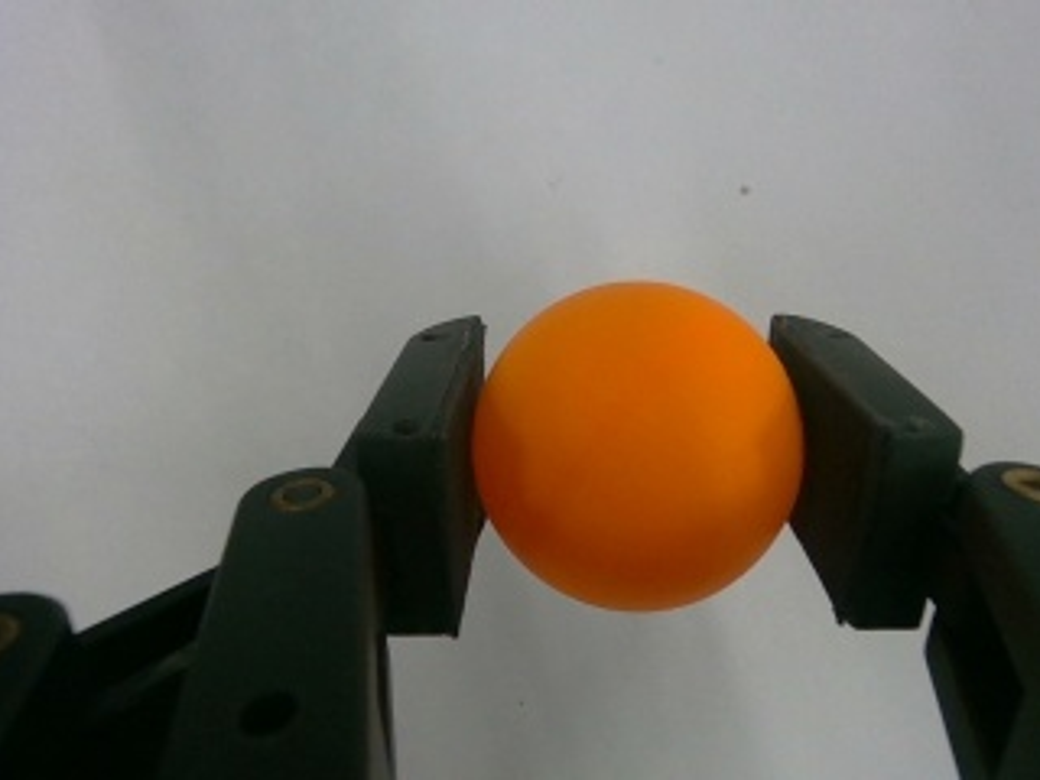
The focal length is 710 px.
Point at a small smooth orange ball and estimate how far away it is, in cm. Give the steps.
Location: (638, 430)
Endpoints: (521, 329), (753, 561)
Apparent size = sqrt((753 - 521)**2 + (561 - 329)**2) = 328 px
True size ~ 4.2 cm
Distance = focal length * true size / apparent size = 710 * 4.2 / 328 = 9.1 cm
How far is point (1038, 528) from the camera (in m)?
0.066
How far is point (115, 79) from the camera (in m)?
0.193
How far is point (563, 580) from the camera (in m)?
0.090
